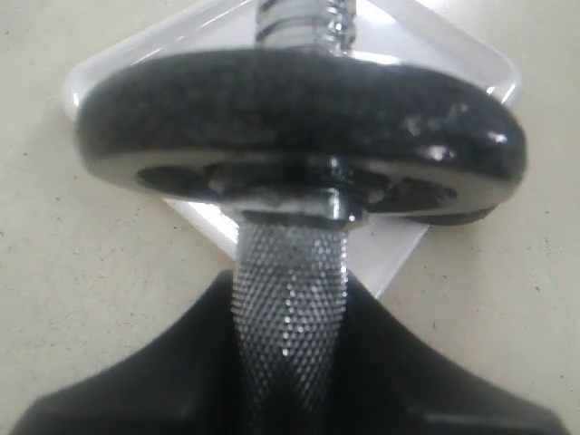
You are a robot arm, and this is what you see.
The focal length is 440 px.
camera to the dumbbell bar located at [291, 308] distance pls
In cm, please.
8
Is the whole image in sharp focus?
No, parts of it are soft, and the dark shapes at the bottom edge are especially blurry.
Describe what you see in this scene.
A metal bar with a textured grip and a threaded end carries a thick, round black weight in the middle of the view. Behind it is a white tray or dish on a pale, speckled surface. Dark, blurry gripper parts show at the bottom edge.
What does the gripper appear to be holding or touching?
It appears to be holding the textured metal handle of a bar fitted with a round black weight.
